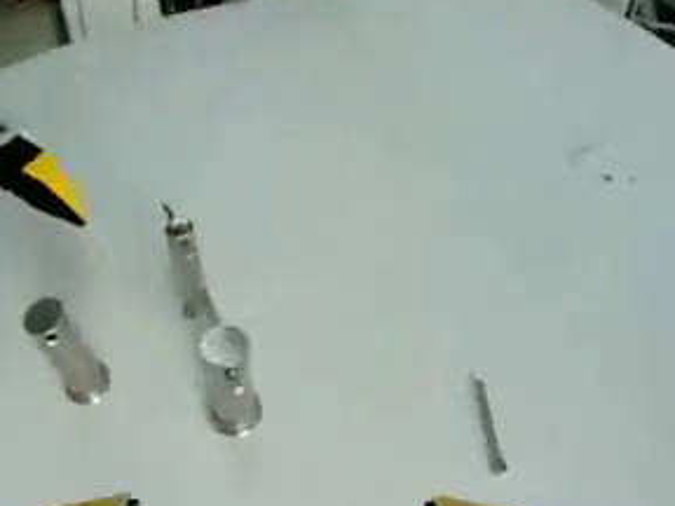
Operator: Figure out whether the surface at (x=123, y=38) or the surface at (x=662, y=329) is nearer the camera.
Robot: the surface at (x=662, y=329)
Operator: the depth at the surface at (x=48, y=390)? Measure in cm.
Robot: 21.7 cm
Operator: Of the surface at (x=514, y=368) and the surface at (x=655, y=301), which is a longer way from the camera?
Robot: the surface at (x=655, y=301)
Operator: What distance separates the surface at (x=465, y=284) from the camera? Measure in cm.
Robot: 29.2 cm
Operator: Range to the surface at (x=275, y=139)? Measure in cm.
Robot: 37.5 cm
